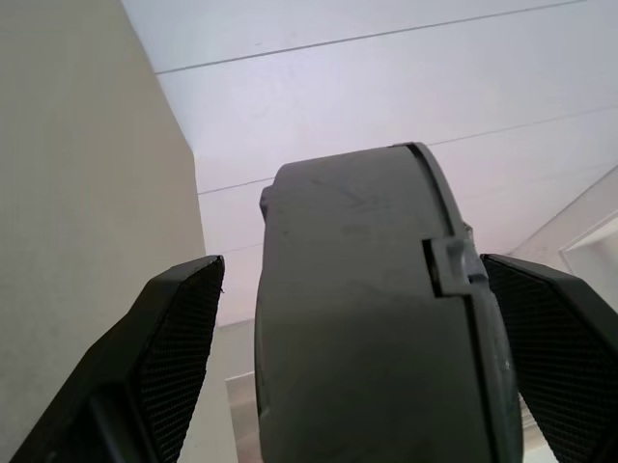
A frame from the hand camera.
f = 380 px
The camera sees the spot at (319, 415) at a depth of 2.6 inches.
The camera is separated from the spot at (489, 371) by 2.6 inches.
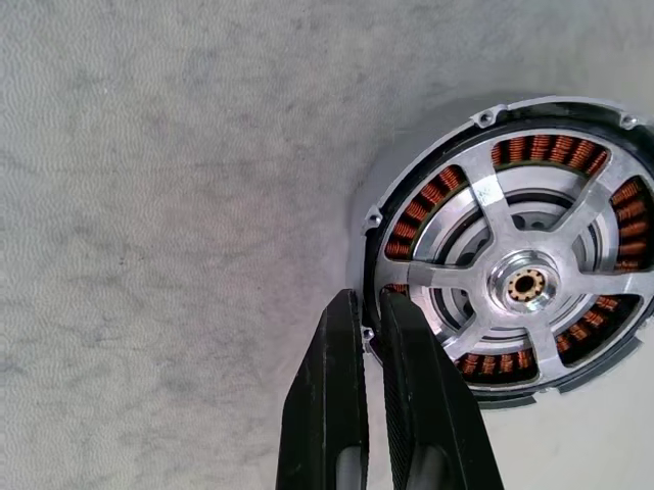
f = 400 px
The camera sees the motor housing at (510, 251) at a depth of 3.8 inches.
The camera is separated from the spot at (337, 27) by 4.1 inches.
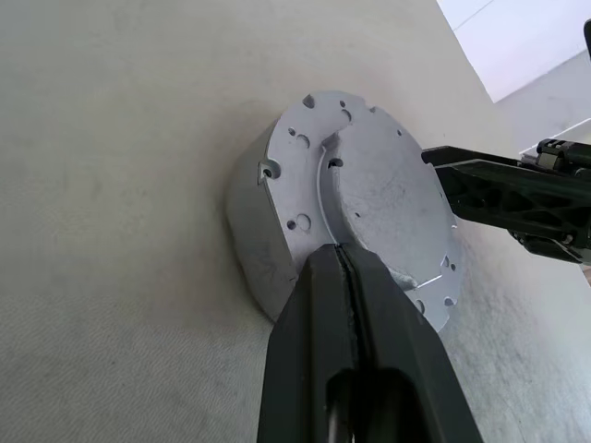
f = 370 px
The camera sees the spot at (446, 298) at a depth of 5.0 inches.
The camera is separated from the lid at (379, 194) by 4.9 inches.
